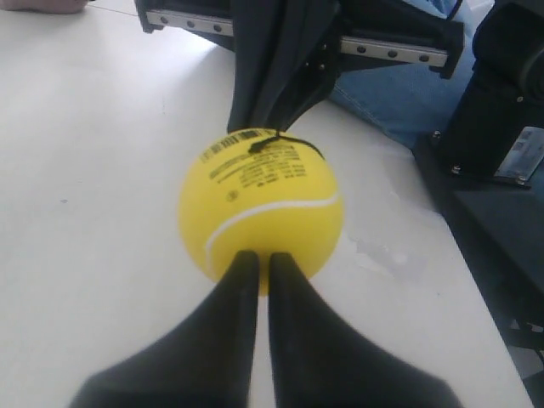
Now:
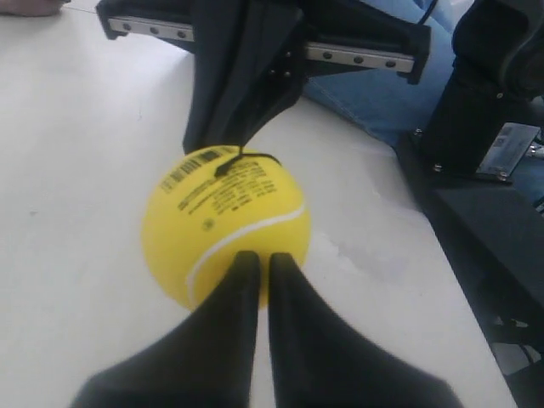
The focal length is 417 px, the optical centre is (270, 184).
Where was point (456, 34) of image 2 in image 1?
[477, 37]
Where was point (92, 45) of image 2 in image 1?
[117, 42]
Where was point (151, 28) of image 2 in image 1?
[188, 22]
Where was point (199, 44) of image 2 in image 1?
[238, 35]
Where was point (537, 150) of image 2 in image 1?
out of view
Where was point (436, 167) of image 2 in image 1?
[454, 169]
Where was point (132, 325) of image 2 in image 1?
[157, 309]
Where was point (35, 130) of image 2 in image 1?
[64, 122]
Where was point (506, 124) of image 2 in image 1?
[525, 128]
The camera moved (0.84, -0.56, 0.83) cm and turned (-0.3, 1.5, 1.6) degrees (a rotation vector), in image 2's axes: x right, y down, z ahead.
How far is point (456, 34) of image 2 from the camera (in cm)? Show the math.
Match in image 1: (477, 37)
Lens distortion: small
With the camera's turn undone = (477, 37) rotated by (0.3, -1.5, -1.6) degrees = (460, 31)
Parallax in x = 460 − 456 = 4 px, too small to triangulate
Estimated depth ≈ 40.4 cm
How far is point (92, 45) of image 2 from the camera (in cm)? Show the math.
Match in image 1: (117, 42)
Lens distortion: small
With the camera's turn undone = (117, 42) rotated by (0.3, -1.5, -1.6) degrees = (100, 43)
Parallax in x = 100 − 92 = 8 px, too small to triangulate
Estimated depth ≈ 57.5 cm
